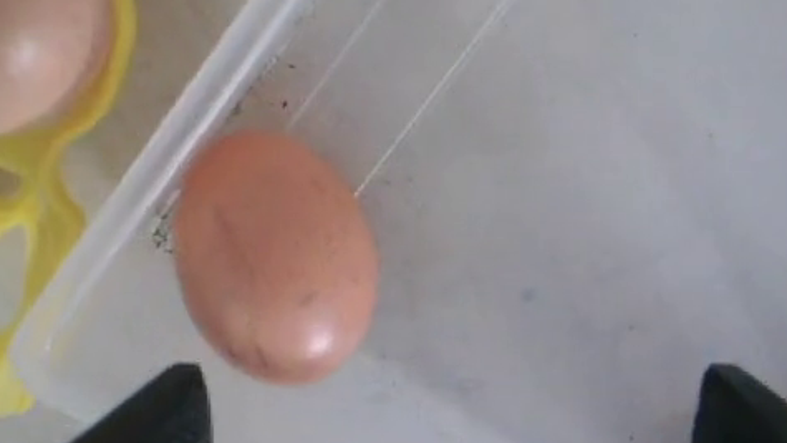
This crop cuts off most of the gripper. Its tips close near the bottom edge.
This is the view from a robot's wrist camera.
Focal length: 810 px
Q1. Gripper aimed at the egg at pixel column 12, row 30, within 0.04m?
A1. No.

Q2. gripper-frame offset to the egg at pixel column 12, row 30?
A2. 0.073m to the left, then 0.051m up, then 0.035m forward.

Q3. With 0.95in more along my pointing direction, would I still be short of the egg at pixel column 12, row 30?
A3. Yes.

